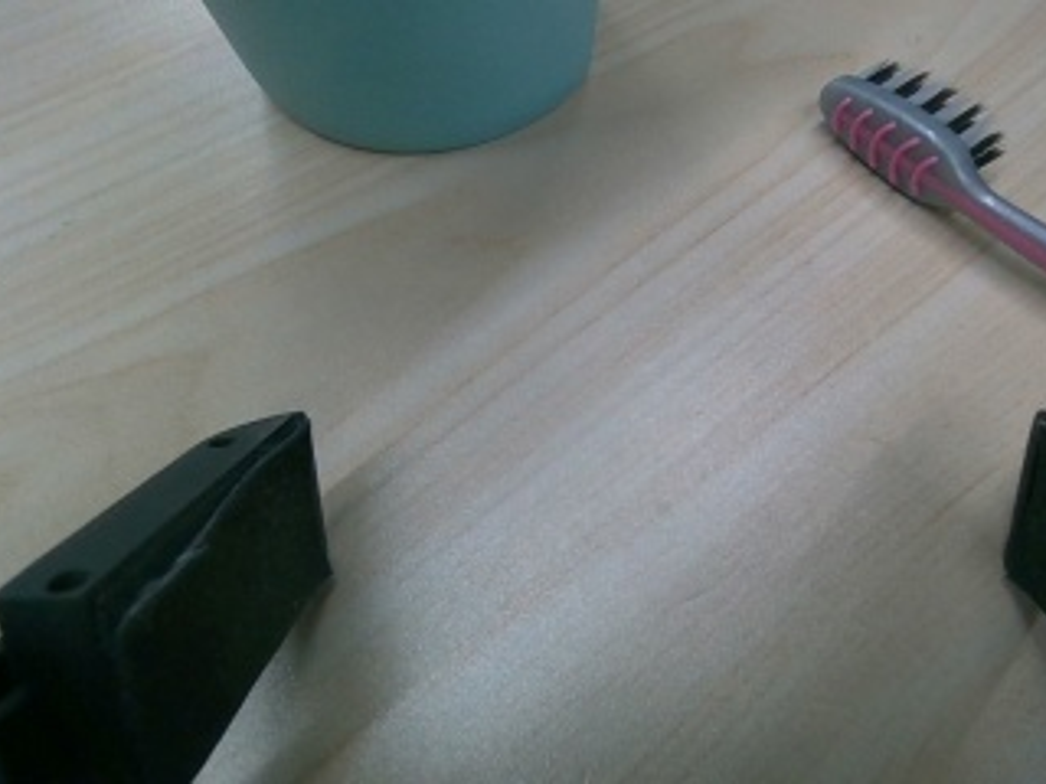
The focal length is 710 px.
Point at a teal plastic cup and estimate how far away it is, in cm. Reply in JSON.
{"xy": [400, 73], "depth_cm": 11.2}
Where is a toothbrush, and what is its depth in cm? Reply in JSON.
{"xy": [903, 122], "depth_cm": 11.9}
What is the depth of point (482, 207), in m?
0.125
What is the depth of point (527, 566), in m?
0.098
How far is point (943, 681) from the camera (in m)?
0.092
